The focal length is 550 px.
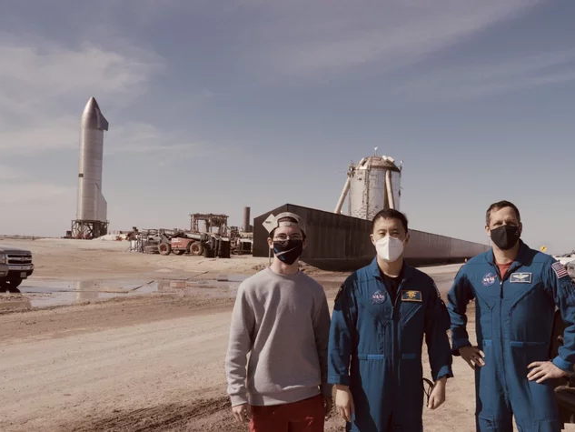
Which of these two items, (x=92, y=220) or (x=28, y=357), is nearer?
(x=28, y=357)

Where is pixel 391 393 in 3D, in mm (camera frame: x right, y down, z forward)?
(589, 1008, 3139)

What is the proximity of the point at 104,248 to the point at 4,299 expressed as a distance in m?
39.8

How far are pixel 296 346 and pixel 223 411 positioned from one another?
3007 mm

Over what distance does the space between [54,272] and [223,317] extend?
18411mm

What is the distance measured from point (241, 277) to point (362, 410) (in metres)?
23.7

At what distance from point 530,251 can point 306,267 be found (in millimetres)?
25948

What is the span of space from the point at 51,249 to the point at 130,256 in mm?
11687

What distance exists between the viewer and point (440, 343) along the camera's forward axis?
129 inches

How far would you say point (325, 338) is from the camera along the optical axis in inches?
131

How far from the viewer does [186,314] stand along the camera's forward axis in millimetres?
13576

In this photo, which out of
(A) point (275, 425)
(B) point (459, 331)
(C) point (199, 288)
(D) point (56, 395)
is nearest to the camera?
(A) point (275, 425)

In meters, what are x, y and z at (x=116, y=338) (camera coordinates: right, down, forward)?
(-3.09, 2.22, 10.00)

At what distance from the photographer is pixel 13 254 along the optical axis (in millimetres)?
17915

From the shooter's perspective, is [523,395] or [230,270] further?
[230,270]

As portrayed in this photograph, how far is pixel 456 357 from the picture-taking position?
873cm

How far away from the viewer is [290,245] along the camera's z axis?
3.38m

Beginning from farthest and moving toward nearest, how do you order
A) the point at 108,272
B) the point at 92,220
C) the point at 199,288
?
the point at 92,220
the point at 108,272
the point at 199,288

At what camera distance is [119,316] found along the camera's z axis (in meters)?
13.0

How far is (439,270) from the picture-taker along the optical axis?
3632cm

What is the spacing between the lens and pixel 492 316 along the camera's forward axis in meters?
3.54

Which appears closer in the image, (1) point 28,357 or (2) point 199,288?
(1) point 28,357

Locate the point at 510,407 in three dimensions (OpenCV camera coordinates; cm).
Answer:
(141, 121, 348)
